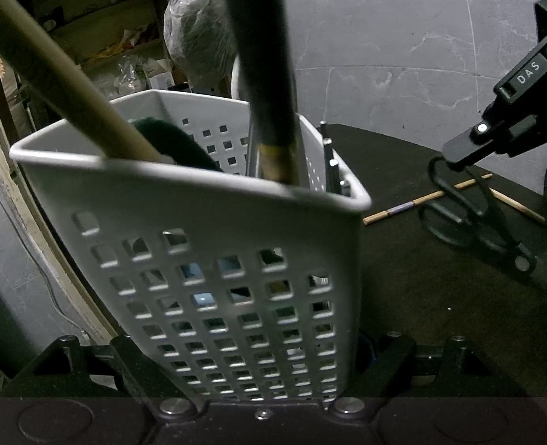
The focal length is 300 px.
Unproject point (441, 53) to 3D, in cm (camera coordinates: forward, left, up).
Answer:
(35.6, -26.2, 27.0)

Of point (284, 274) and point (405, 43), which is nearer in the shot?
point (284, 274)

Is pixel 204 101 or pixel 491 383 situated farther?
pixel 204 101

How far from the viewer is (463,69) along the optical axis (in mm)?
335

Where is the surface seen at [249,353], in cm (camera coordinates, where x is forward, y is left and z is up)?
(8.5, 0.7, -4.0)

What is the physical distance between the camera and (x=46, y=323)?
2.489 ft

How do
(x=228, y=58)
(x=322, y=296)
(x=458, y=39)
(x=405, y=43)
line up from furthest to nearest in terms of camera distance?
(x=228, y=58) → (x=405, y=43) → (x=458, y=39) → (x=322, y=296)

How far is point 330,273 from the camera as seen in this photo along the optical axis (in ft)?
0.228

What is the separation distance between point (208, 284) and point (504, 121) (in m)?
0.214

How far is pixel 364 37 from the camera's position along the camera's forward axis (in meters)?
0.481

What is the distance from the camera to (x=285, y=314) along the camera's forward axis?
7.8cm

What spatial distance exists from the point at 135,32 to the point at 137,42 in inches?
3.11

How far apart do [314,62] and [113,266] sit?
740 millimetres

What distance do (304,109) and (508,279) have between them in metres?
0.725

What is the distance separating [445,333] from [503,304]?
62mm

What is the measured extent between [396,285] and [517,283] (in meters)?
0.114

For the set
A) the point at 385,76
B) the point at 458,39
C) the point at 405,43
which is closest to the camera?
the point at 458,39

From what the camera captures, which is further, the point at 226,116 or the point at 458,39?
the point at 458,39

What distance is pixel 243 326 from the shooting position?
0.262 feet

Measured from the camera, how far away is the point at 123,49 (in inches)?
60.86

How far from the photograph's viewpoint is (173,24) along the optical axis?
1.766 feet

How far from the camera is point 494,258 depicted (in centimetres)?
21.7

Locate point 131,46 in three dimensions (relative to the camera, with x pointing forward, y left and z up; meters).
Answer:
(1.563, 0.917, 1.195)
